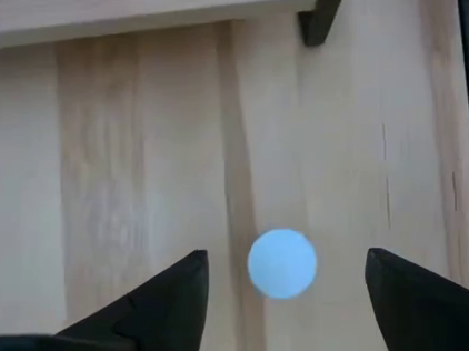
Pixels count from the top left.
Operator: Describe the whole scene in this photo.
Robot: The view looks down on a light wooden surface with streaks of darker brown grain. A pale blue-white round object lies on it, near two dark gripper fingers that reach in from the bottom. Along the top there is a light-coloured edge with a small black piece below it.
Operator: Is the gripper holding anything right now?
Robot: No, the gripper's dark fingers are open and nothing is held between them.
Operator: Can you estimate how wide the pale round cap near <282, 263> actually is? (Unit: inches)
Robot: 1.0
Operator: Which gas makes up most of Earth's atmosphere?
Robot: Nitrogen makes up most of Earth's atmosphere.
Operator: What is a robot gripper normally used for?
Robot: A gripper is normally used to grasp, hold and move objects.
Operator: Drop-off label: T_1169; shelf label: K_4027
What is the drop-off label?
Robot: The drop-off label is T_1169.
